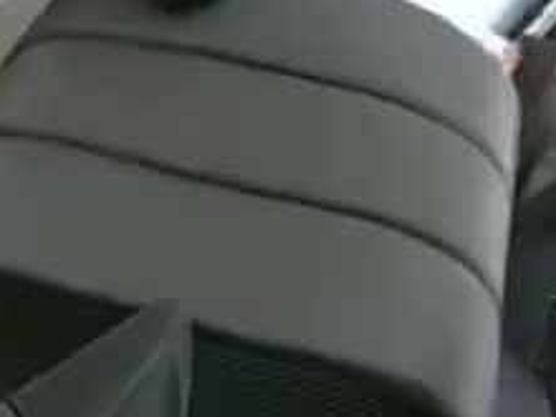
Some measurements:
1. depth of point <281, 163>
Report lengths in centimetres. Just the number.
12.9
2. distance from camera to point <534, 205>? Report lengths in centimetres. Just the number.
223.1
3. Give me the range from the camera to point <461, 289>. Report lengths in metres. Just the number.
0.123
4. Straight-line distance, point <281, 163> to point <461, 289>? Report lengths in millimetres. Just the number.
34
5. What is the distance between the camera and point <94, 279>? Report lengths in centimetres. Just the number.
11.7
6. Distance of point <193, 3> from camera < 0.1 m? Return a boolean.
False
